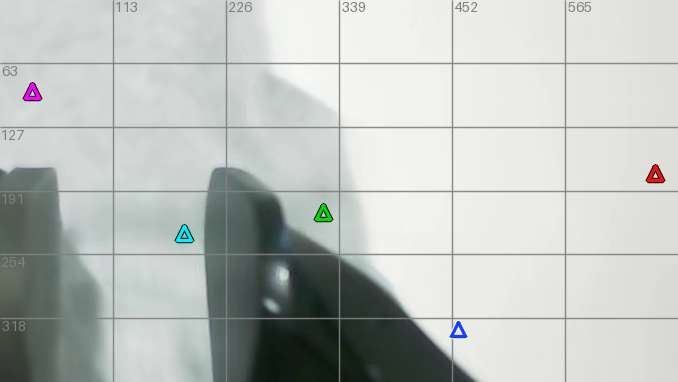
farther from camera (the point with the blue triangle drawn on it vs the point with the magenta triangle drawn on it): the point with the blue triangle drawn on it
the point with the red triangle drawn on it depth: 0.32 metres
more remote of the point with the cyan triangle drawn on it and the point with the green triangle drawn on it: the point with the green triangle drawn on it
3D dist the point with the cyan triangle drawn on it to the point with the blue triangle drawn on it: 0.11 metres
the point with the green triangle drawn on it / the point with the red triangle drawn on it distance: 0.17 metres
